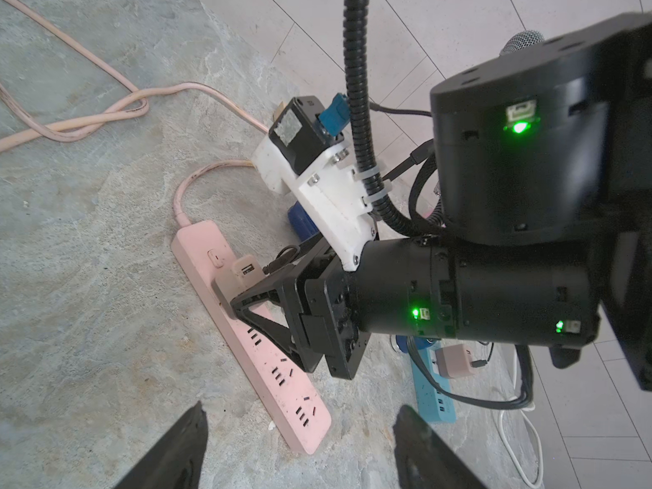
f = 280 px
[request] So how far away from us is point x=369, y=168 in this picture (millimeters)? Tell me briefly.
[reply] The estimated depth of point x=369, y=168 from the camera is 134 millimeters.
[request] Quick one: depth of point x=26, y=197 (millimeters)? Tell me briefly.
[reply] From the lens, point x=26, y=197 is about 189 millimeters away.
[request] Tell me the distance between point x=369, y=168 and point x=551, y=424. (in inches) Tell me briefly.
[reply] The real-world distance between point x=369, y=168 and point x=551, y=424 is approximately 36.0 inches.
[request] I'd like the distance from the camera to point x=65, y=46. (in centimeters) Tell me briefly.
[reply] The distance from the camera to point x=65, y=46 is 25.9 centimeters.
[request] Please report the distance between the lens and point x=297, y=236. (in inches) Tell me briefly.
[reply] The distance between the lens and point x=297, y=236 is 15.3 inches.
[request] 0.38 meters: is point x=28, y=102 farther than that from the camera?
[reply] no
